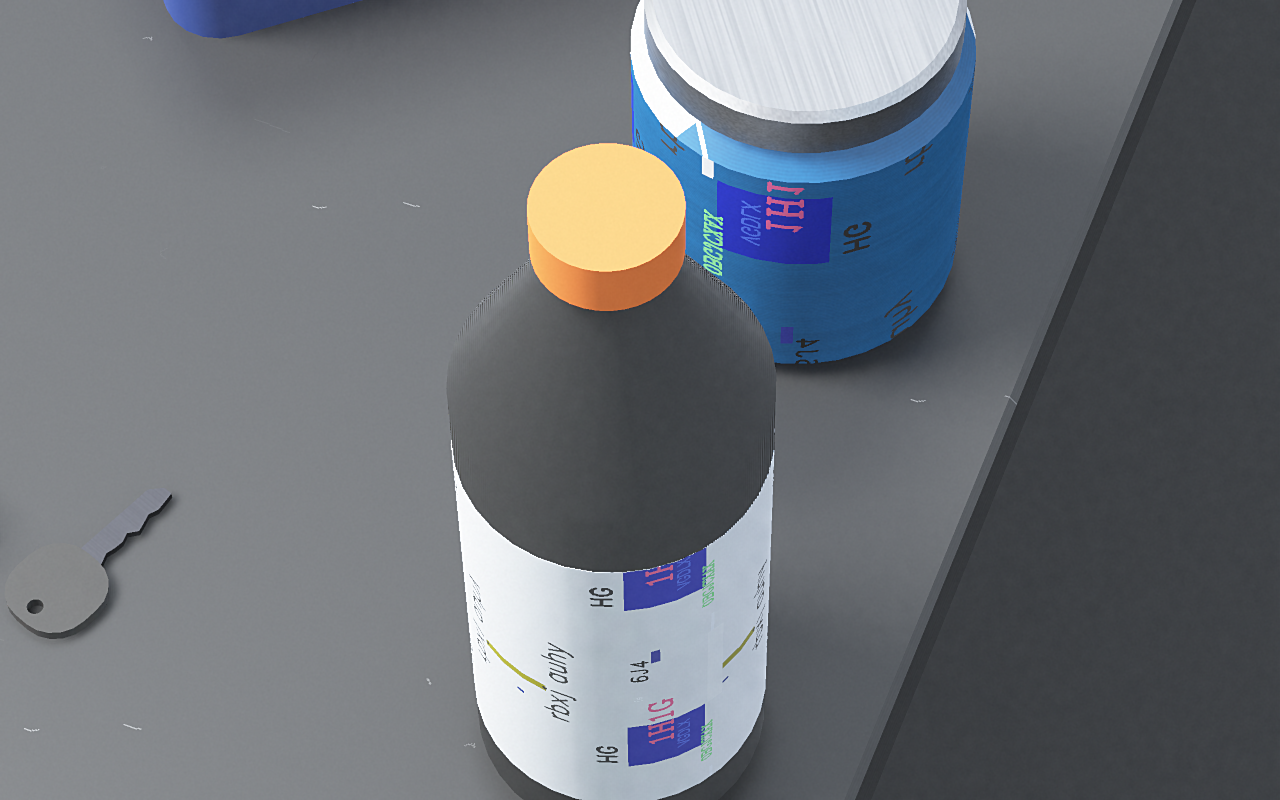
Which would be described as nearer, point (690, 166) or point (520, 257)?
point (690, 166)

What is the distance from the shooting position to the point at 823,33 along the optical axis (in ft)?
2.765

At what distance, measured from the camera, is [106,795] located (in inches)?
33.49

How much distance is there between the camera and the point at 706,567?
0.756m

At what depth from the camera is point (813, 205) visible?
0.852m

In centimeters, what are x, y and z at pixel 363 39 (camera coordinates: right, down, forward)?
(-7.3, -9.5, 97.2)

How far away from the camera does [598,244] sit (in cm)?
69.3

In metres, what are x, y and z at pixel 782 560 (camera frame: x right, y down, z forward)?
(0.034, 0.038, 0.883)

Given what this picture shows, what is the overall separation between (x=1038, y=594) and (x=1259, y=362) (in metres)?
0.158

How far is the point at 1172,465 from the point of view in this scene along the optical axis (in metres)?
1.606

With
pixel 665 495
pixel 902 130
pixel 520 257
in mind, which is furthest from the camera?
pixel 520 257

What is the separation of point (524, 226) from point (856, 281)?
0.100 metres

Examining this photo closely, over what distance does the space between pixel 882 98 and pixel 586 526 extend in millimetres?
152

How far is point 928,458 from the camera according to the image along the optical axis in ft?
2.948

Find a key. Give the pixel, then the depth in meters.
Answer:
(75,574), 0.880 meters

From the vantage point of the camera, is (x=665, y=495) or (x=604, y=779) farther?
(x=604, y=779)

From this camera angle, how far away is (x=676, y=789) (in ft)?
2.726

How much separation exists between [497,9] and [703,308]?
0.895ft
